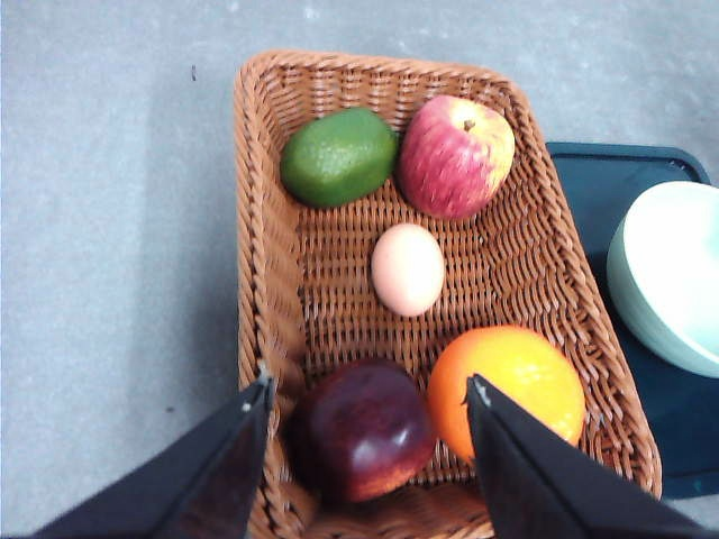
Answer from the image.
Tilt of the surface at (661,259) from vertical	76 degrees
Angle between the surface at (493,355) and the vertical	66 degrees
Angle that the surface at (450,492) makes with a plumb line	22 degrees
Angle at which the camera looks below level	60 degrees
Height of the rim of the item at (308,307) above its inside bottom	5.4 centimeters
